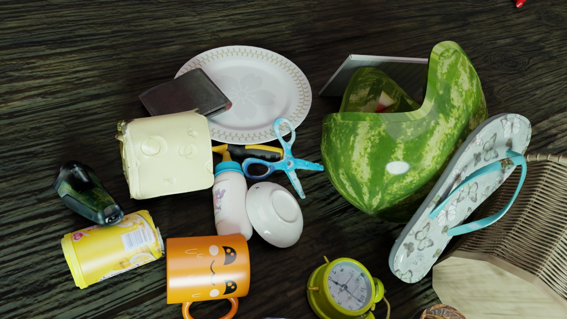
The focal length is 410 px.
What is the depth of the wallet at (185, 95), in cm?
65.6
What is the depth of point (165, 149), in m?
0.522
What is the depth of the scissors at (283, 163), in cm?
63.8
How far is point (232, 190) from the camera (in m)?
0.565
